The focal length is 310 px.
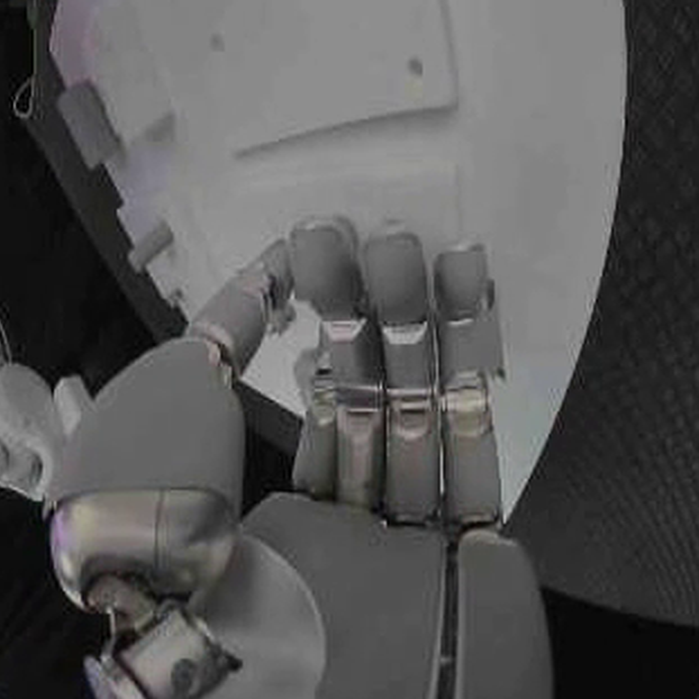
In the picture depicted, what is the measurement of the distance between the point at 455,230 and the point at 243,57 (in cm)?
9.6

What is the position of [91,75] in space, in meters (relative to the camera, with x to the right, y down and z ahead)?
(-0.196, -0.177, 0.141)

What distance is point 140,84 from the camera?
0.380 ft

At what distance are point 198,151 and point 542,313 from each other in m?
0.18

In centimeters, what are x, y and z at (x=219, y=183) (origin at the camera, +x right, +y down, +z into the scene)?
(-7.4, -7.8, 15.5)

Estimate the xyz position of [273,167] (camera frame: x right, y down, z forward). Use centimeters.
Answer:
(-3.4, -7.0, 13.1)

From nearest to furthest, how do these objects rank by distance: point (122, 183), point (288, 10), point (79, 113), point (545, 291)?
point (288, 10), point (545, 291), point (79, 113), point (122, 183)

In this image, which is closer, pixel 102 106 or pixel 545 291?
pixel 545 291

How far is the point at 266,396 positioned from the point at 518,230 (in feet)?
1.04

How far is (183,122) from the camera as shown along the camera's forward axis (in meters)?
0.14

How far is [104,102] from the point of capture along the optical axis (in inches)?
6.09

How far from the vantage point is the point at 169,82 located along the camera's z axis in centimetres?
12.1

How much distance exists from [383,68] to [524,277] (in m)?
0.07

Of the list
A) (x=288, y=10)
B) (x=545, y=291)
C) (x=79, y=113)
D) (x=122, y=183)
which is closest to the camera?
(x=288, y=10)

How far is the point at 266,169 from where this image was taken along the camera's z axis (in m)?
0.13

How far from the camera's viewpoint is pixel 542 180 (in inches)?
3.22

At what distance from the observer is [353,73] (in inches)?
3.20

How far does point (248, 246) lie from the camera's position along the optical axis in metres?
0.17

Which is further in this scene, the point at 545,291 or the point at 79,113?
the point at 79,113

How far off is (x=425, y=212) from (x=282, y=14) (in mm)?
74

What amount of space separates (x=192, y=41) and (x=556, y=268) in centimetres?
16.8

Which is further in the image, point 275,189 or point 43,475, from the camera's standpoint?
point 43,475

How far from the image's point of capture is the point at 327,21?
0.241 feet
